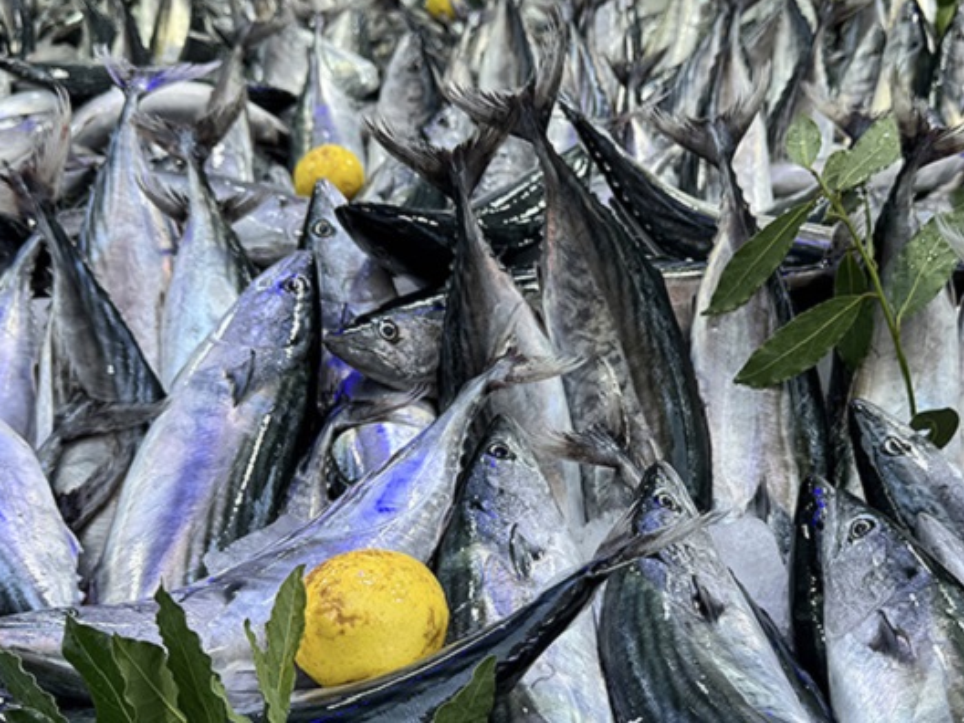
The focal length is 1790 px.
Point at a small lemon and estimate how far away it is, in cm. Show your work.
Pixel: (369, 616)
Endpoints: (296, 652), (439, 583)
Apparent size = √((439 - 296)² + (652 - 583)²) = 159 px
True size ≈ 7.2 cm
Distance from the camera = focal length × true size / apparent size = 1790 × 7.2 / 159 = 81.1 cm
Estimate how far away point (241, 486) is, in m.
0.980
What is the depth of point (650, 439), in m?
1.013
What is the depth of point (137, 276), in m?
1.211
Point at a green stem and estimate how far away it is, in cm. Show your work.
Pixel: (875, 285)
Endpoints: (813, 170), (915, 415)
Apparent size = √((915 - 813)² + (415 - 170)²) = 265 px
True size ≈ 15.8 cm
Distance from the camera = focal length × true size / apparent size = 1790 × 15.8 / 265 = 106.7 cm
